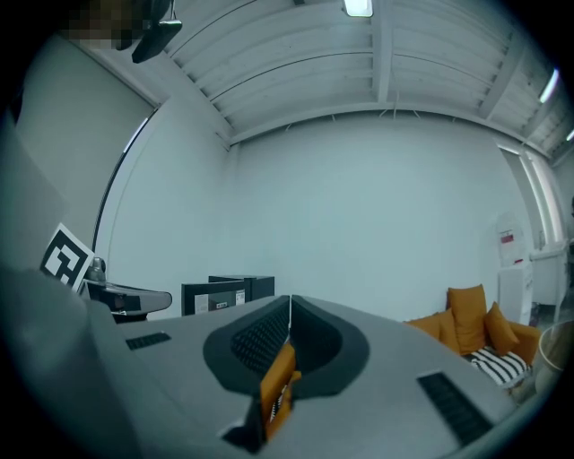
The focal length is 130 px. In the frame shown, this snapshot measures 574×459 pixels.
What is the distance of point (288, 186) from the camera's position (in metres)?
1.25

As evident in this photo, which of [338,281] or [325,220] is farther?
[325,220]

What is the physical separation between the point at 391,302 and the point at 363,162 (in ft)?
3.92

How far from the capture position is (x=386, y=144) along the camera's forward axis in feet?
3.44

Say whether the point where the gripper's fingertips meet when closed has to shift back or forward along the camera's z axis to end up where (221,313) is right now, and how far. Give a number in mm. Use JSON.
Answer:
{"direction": "back", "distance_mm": 36}

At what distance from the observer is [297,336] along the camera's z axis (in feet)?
0.30

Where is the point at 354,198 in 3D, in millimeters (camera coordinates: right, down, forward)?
(542, -260, 1038)

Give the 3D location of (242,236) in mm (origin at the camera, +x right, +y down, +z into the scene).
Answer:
(-451, 61, 1275)

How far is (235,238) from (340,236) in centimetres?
97.5

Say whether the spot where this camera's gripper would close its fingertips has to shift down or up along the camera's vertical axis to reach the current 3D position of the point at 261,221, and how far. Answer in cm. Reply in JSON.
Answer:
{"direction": "up", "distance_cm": 12.9}

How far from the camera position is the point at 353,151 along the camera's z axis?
1.13m

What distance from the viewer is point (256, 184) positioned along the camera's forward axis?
1375mm

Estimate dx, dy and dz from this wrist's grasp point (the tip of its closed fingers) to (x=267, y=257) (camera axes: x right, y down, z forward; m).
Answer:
(-0.177, 0.187, 1.040)

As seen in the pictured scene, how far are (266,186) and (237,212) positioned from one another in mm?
411

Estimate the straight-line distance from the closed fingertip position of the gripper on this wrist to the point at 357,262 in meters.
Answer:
0.99

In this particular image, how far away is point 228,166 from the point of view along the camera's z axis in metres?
1.51

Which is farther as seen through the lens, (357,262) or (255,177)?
(255,177)

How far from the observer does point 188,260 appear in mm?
995

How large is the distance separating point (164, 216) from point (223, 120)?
1386 millimetres

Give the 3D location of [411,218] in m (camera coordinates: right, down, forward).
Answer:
(0.973, -0.094, 0.861)

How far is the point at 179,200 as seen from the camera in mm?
963

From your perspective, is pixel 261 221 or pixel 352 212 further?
pixel 261 221

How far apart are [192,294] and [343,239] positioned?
0.99m

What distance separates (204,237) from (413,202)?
1.90m

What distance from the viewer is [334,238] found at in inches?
40.02
